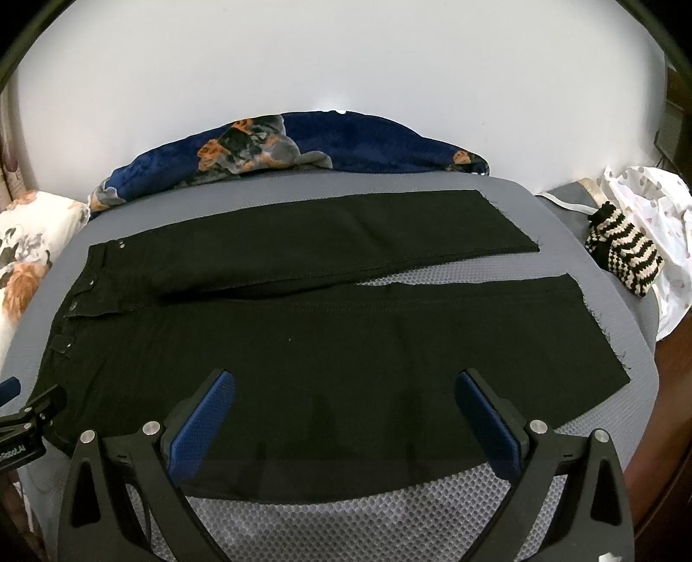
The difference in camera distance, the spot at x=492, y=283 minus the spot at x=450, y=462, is 127 mm.
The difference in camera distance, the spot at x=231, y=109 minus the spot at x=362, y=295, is 186 mm.
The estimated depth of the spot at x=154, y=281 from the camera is 251 mm.
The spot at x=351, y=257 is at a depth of 308 mm.
